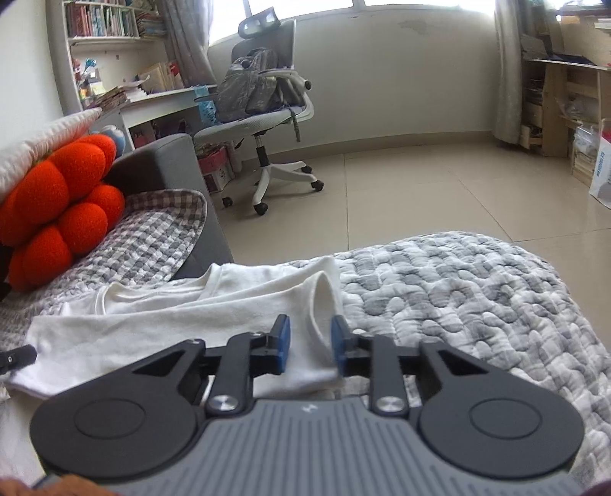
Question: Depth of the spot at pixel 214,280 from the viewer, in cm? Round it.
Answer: It's 24 centimeters away.

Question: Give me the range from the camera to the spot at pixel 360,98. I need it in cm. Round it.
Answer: 178 centimeters, roughly.

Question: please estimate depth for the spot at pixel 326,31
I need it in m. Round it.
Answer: Somewhere near 1.53 meters.

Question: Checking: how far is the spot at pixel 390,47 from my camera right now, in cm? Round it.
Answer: I'd say 153 centimeters.

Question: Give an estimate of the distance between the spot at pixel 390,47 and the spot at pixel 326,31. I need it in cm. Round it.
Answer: 46 centimeters

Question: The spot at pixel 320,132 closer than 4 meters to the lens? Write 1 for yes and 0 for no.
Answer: 1

